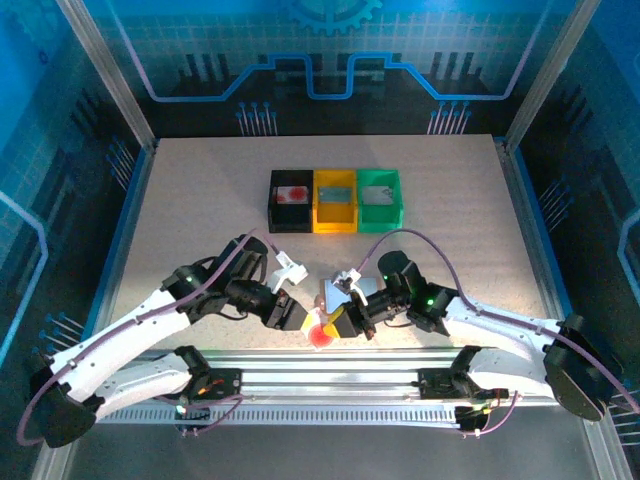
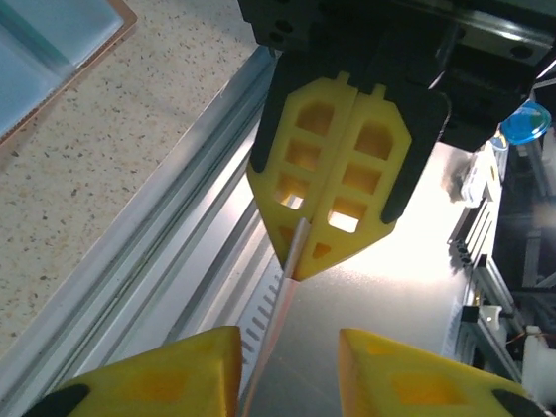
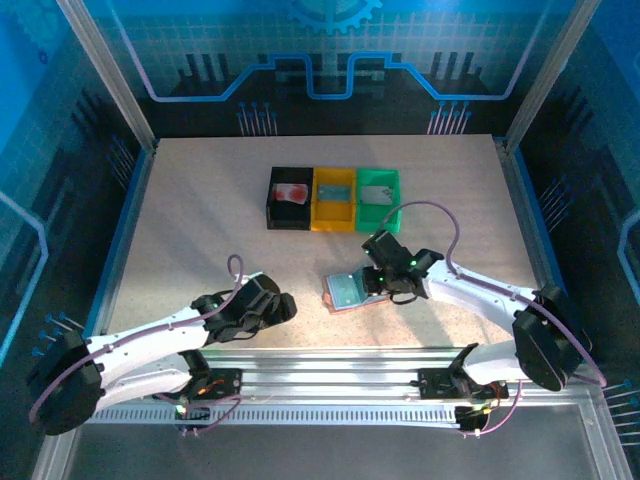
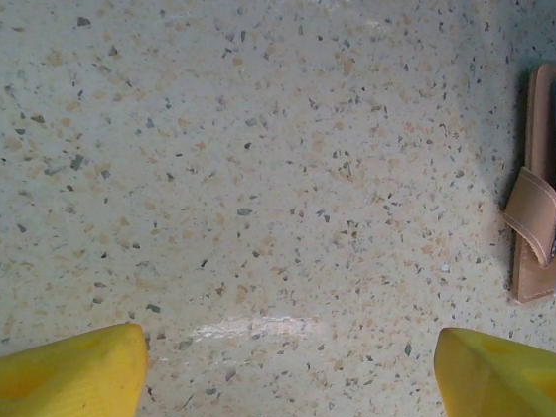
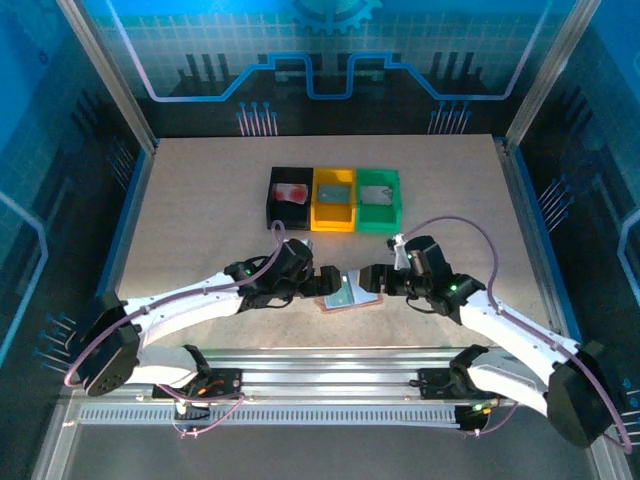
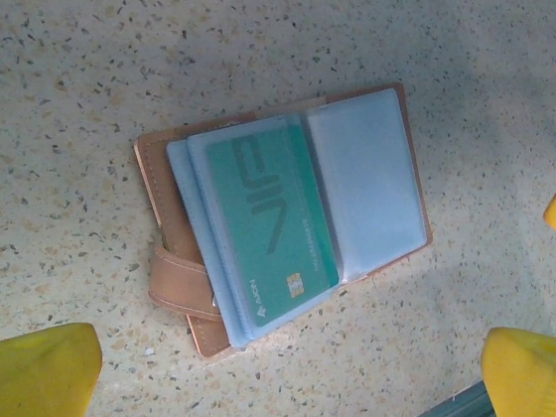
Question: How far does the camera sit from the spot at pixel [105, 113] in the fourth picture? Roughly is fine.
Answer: 4 inches

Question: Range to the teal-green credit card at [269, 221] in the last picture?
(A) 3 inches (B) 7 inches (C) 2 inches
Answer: B

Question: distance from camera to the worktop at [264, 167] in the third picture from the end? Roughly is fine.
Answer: 5 inches

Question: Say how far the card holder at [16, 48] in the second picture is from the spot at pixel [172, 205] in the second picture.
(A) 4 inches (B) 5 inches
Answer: B

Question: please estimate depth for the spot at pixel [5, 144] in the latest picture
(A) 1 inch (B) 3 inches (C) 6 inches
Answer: C

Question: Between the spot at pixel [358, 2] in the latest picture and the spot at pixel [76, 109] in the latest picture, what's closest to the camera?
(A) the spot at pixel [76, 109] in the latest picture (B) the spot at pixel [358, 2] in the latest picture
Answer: A

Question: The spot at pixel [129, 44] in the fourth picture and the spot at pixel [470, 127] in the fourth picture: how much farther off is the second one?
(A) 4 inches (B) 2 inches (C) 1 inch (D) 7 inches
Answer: B

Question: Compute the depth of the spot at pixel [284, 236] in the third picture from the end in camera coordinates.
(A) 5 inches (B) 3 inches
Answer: A

